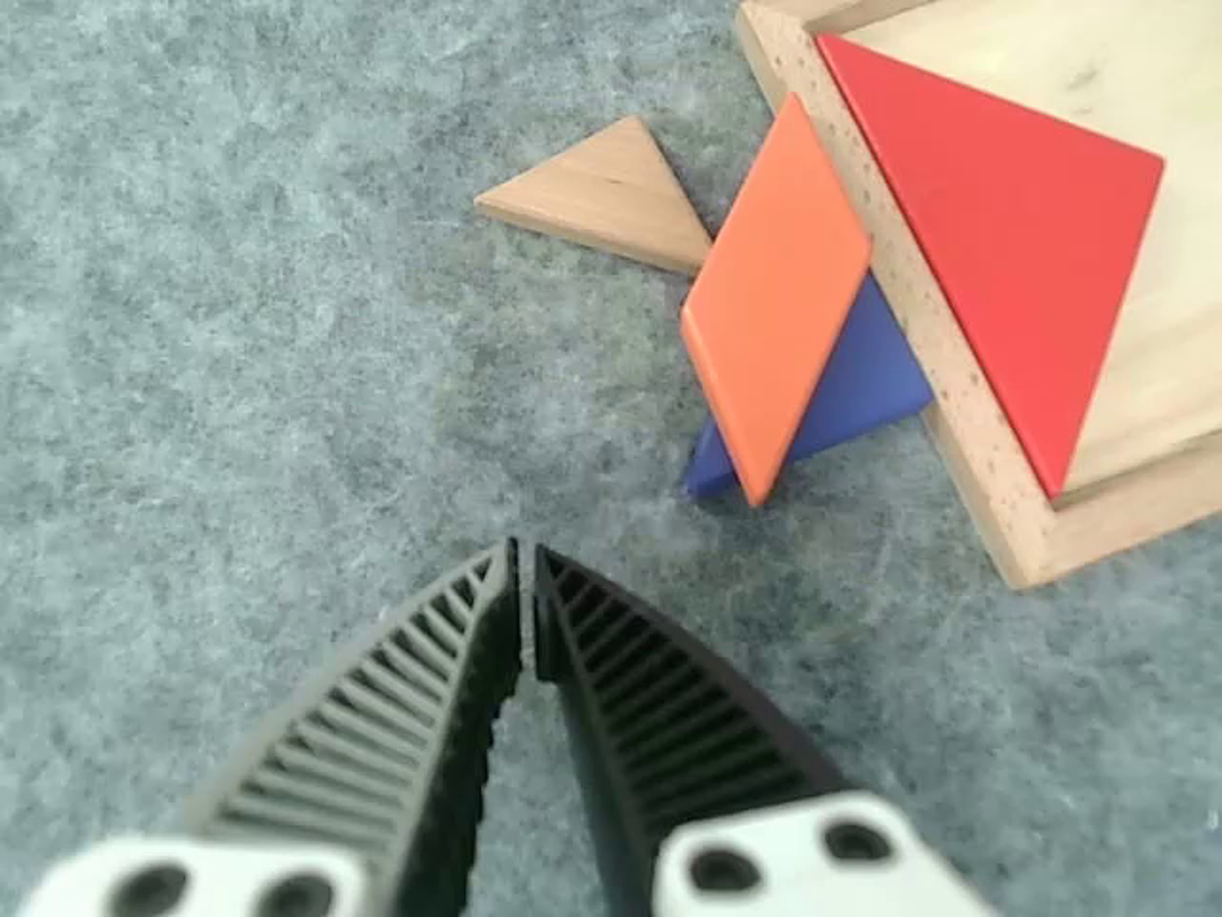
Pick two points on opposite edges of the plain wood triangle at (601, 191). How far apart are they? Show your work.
Real size ≈ 2.2 cm
Edges: (586, 245), (622, 119)
Size in pixels = √((622 - 586)² + (245 - 119)²) = 131 px
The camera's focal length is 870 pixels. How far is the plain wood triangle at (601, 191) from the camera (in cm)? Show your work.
Distance = focal length × real size / size in pixels = 870 × 2.2 / 131 = 14.6 cm
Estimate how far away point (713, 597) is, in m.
0.14
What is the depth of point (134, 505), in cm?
13.7
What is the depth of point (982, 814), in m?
0.14
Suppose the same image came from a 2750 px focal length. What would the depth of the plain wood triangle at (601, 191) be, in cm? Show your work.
Distance = focal length × real size / size in pixels = 2750 × 2.2 / 131 = 46.2 cm
